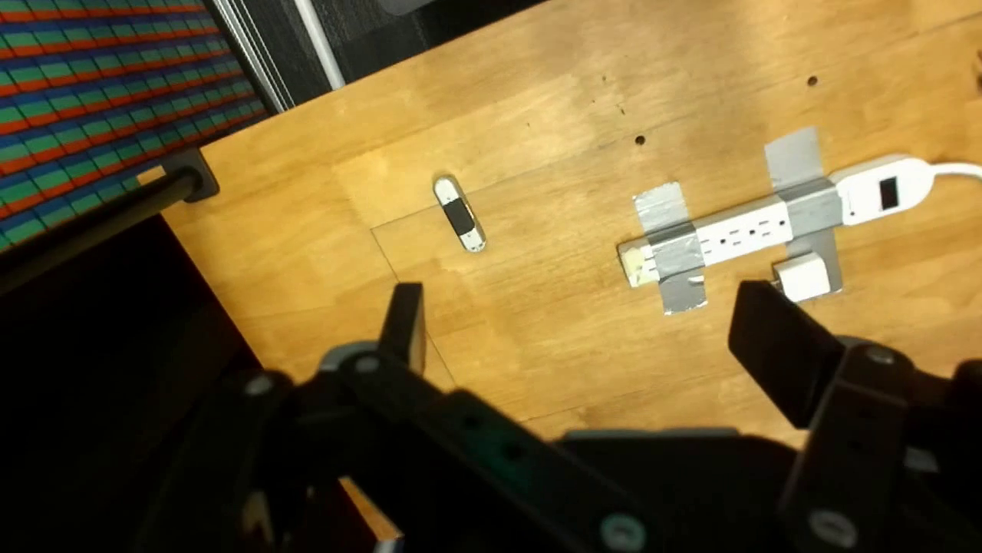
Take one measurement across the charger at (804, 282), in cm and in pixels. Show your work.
Actual size: about 4.8 cm
Endpoints: (796, 257), (810, 298)
Size in pixels = sqrt((810 - 796)^2 + (298 - 257)^2) = 43 px
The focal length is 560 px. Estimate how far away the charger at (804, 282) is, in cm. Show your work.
Depth = focal length * actual size / size in pixels = 560 * 4.8 / 43 = 62.5 cm
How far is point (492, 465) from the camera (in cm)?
7.6
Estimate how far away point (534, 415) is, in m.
0.715
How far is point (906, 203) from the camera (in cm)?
53.6
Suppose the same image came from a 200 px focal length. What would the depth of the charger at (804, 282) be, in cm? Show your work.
Depth = focal length * actual size / size in pixels = 200 * 4.8 / 43 = 22.3 cm
